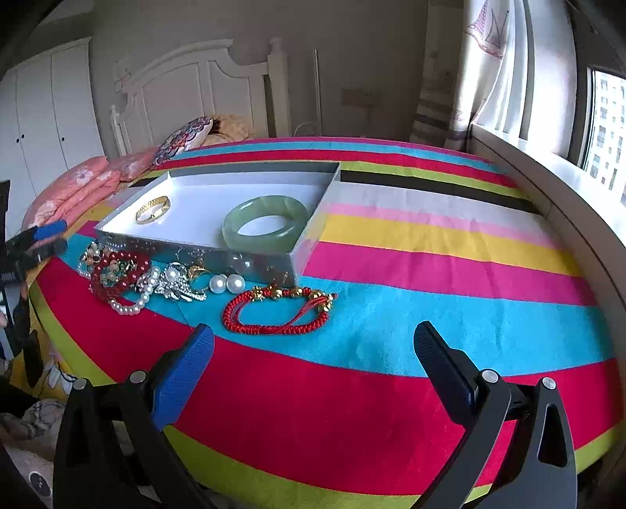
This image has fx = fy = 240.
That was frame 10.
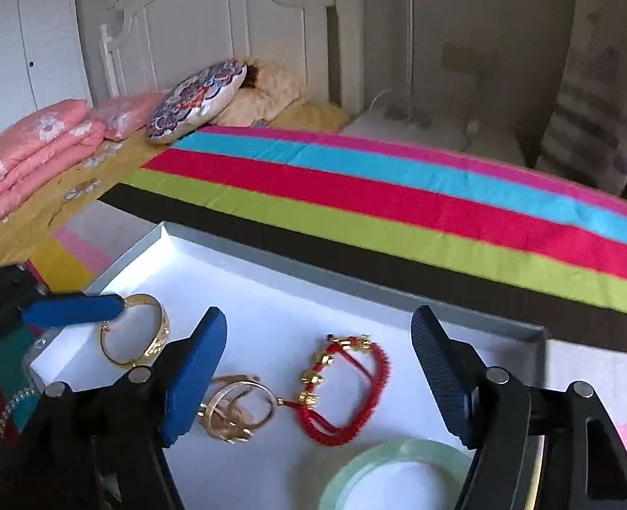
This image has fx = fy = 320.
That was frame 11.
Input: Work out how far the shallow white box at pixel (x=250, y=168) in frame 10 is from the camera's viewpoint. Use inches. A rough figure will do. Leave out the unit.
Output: 12
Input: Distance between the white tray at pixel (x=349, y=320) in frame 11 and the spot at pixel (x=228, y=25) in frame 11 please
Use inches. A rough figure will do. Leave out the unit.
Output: 48
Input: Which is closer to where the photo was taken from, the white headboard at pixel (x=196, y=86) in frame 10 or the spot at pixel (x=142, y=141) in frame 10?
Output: white headboard at pixel (x=196, y=86) in frame 10
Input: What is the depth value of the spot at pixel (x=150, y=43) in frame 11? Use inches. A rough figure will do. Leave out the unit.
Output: 44
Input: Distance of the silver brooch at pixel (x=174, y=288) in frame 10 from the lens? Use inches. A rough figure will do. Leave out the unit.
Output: 6
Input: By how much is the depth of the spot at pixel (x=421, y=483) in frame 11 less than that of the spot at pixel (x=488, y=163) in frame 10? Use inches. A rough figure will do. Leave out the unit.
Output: 11
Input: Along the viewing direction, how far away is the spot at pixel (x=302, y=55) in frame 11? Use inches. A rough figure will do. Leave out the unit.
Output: 37
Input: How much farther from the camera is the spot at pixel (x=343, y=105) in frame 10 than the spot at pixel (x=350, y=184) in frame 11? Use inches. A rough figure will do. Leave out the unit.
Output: 25
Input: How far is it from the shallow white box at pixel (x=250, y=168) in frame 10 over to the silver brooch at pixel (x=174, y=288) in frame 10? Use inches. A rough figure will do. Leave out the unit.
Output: 8
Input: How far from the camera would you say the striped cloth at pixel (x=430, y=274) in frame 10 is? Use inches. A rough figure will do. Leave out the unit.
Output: 7
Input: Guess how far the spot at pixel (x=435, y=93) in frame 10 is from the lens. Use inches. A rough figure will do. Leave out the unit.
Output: 24
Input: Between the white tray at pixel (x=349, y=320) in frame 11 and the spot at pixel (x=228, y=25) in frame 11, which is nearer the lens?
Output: white tray at pixel (x=349, y=320) in frame 11
